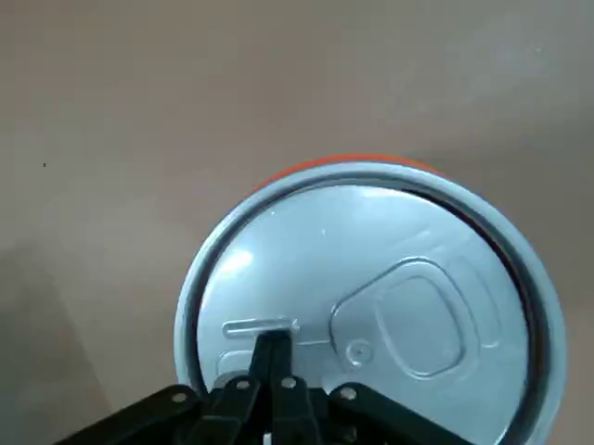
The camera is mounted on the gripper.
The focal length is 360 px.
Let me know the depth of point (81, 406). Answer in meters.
0.406 meters
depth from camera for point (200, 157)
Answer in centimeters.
36.4 centimeters
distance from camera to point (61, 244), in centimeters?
39.3 centimeters
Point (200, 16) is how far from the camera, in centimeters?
35.3 centimeters
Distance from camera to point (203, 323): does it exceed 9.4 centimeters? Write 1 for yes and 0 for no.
1
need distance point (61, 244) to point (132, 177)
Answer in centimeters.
11.3 centimeters
